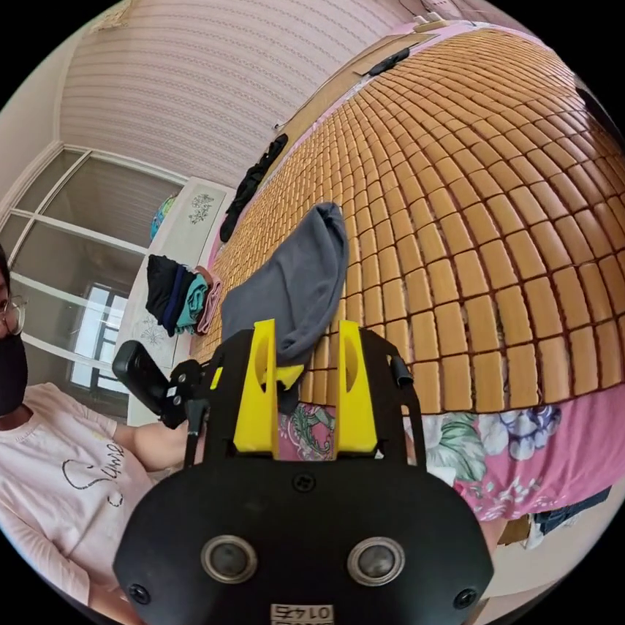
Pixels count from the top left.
**Question:** Compared with pixel (326, 156), is pixel (236, 396) closer to the camera? (Y/N)
**Answer:** Y

**Question:** Depth check: which is nearer the camera, pixel (456, 201) or pixel (216, 308)?
**Answer:** Pixel (456, 201) is in front.

**Question:** In this photo, does pixel (311, 327) lie less than 10 cm from the point the shot was taken from? (Y/N)
**Answer:** N

**Question:** farther from camera: pixel (435, 297) or pixel (237, 181)?
**Answer:** Pixel (237, 181) is further.

**Question:** Give an estimate of the distance between pixel (456, 201) and pixel (311, 327).
**Answer:** Straight line: 21.3 cm.

